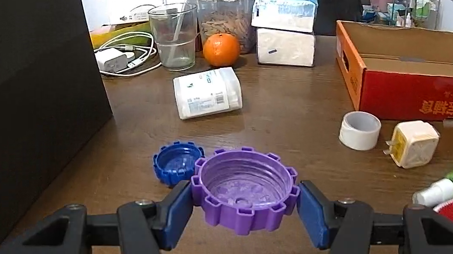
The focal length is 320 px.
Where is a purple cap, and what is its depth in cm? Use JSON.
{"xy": [244, 189], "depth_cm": 15.5}
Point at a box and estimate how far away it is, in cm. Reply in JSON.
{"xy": [401, 74], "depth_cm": 35.6}
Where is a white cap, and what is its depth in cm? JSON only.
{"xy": [441, 191], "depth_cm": 24.8}
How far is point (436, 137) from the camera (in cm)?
29.6
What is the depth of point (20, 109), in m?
0.262
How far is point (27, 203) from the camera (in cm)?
26.9
